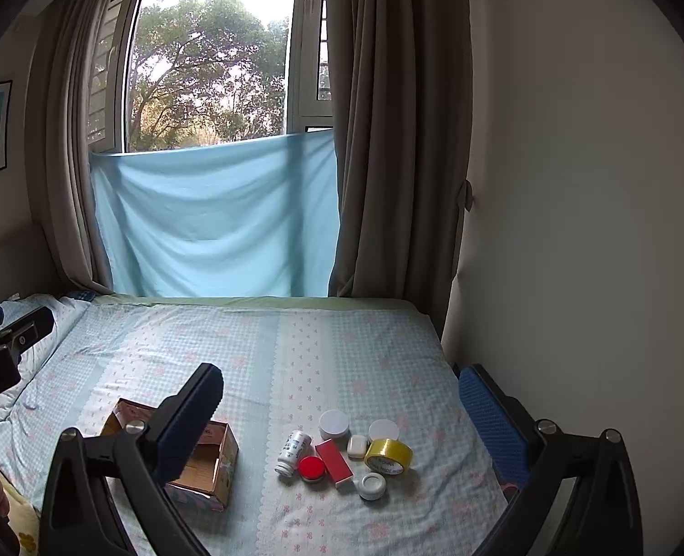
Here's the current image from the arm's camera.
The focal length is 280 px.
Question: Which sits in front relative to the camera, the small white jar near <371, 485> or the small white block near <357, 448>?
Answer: the small white jar

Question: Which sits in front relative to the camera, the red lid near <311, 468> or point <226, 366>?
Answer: the red lid near <311, 468>

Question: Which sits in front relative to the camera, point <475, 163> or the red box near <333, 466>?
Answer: the red box near <333, 466>

